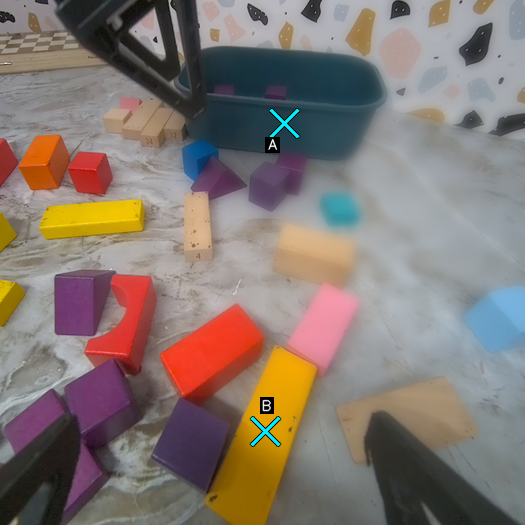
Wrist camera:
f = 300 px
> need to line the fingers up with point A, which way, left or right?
Right, no doubt.
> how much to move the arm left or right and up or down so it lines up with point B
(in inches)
It needs 0.8 inches right and 2.5 inches down.
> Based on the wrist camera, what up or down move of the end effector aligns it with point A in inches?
Go 2.7 inches up.
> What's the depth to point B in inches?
Around 6.4 inches.
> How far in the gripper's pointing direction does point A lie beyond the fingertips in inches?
11.0 inches.
